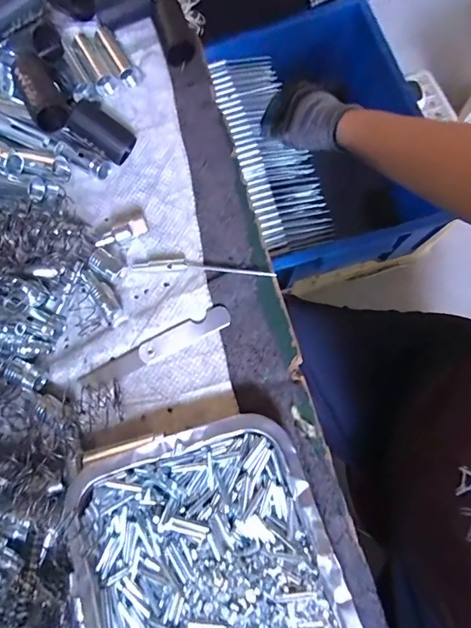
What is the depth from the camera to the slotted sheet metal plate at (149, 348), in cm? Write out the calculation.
Edges: (86, 385), (228, 311)
Actual span parallel to the image plane ≈ 14.6 cm
Span in the image = √((228 − 86)² + (385 − 311)²) = 160 px
Focal length ≈ 390 px
Distance = focal length × actual span / span in the image = 390 × 14.6 / 160 = 35.6 cm
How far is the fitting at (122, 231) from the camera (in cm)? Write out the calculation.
Edges: (95, 244), (147, 223)
Actual span parallel to the image plane ≈ 5.3 cm
Span in the image = √((147 − 95)² + (244 − 223)²) = 56 px
Distance = focal length × actual span / span in the image = 390 × 5.3 / 56 = 36.9 cm
